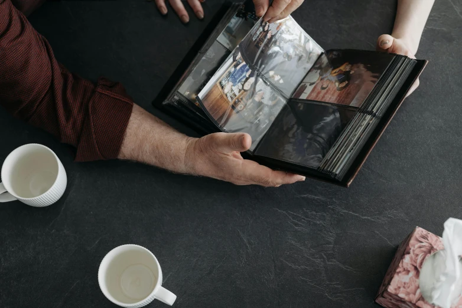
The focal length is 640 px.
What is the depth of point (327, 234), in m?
0.967
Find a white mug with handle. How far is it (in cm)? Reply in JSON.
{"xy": [132, 277], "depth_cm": 90.7}
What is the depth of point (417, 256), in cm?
87.2
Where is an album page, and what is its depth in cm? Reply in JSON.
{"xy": [259, 78], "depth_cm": 94.7}
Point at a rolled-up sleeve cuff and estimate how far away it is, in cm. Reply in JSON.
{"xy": [104, 123], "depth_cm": 95.6}
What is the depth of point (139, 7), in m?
1.082
